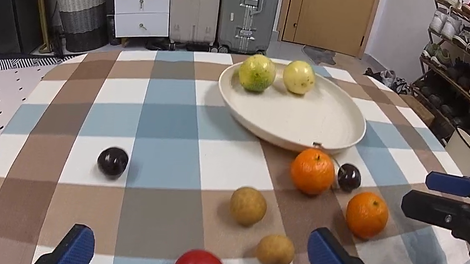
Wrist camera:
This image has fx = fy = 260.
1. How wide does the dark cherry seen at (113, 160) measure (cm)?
3.5 cm.
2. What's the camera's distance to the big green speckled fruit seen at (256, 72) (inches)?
16.0 in.
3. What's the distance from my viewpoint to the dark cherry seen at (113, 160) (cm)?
26.9 cm.
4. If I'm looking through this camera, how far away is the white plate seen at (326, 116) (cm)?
41.0 cm.
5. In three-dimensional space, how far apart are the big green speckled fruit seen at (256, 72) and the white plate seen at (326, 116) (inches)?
5.8 in.
